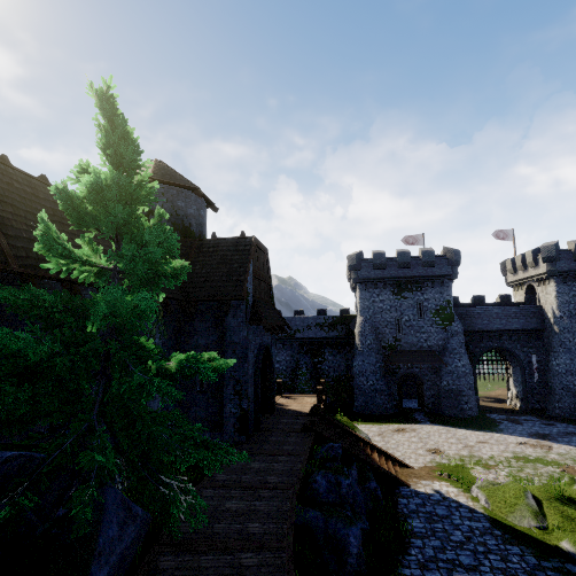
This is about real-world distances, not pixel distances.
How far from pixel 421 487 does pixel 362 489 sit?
168 inches

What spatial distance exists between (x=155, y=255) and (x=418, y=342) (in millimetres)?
36752

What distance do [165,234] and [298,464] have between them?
9.54m

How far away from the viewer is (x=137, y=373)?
6070mm

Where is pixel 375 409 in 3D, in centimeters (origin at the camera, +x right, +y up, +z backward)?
(896, -1233, -3792)

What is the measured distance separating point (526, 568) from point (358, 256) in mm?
32012

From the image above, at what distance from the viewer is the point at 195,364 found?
270 inches

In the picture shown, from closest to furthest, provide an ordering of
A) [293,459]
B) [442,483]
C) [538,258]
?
[293,459], [442,483], [538,258]

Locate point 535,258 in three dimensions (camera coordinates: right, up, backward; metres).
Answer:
(26.94, 3.23, -39.88)

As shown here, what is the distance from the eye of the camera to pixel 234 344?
15.7m

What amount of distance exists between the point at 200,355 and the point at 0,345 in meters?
2.91

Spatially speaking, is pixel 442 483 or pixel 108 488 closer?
pixel 108 488

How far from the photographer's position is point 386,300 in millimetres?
40065

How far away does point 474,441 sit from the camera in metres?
27.8

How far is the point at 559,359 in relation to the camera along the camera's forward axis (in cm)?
3690

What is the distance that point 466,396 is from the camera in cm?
3713

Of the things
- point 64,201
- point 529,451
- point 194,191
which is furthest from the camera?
point 529,451

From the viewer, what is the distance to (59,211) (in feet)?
35.0

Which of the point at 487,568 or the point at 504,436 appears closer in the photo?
the point at 487,568

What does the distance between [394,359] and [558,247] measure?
2038cm

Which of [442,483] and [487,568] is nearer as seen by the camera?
[487,568]

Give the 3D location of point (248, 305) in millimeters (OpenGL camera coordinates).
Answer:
(-1741, -762, -16116)

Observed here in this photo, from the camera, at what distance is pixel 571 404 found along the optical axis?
3565cm
